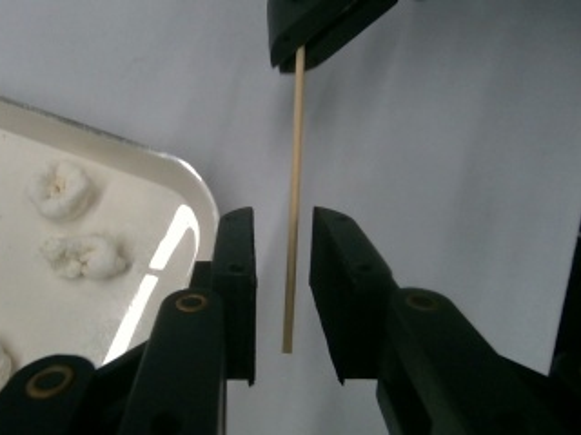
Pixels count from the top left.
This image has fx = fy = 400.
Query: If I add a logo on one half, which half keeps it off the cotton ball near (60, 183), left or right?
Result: right
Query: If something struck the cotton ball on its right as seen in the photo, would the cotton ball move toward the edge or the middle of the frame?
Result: the edge
